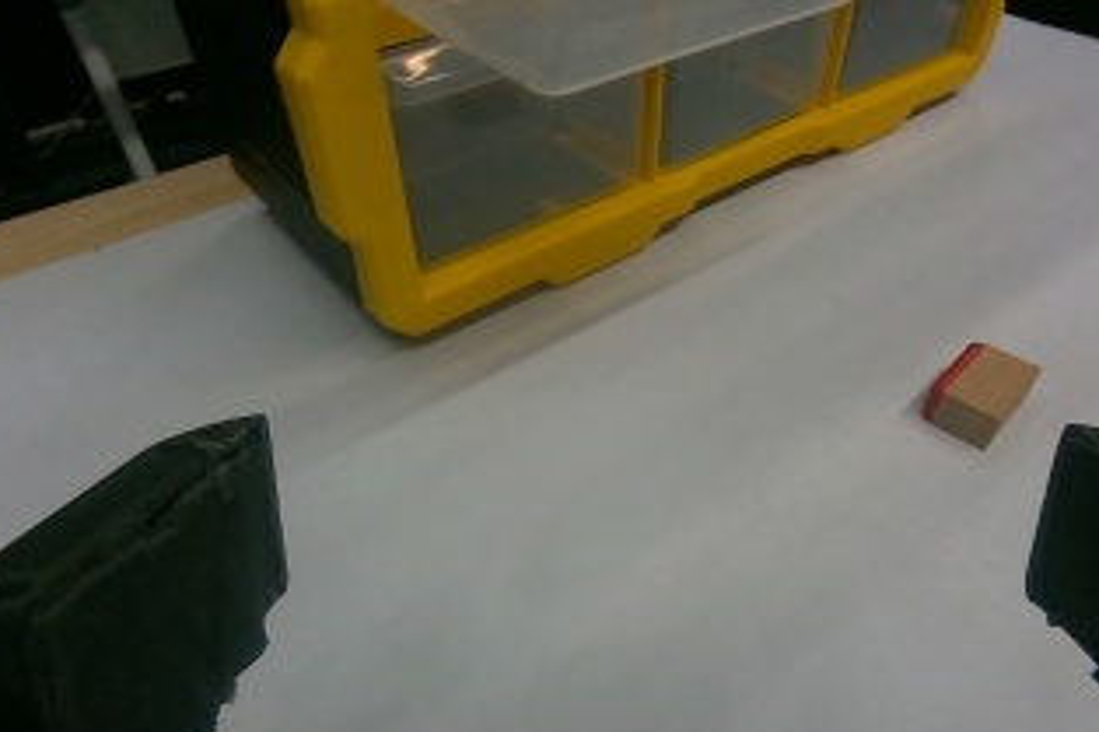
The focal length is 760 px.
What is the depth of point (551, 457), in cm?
25.4
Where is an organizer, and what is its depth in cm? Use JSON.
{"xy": [544, 194], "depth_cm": 29.8}
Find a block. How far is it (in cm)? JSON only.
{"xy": [978, 390], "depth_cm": 25.4}
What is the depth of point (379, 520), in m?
0.24
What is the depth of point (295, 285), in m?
0.32
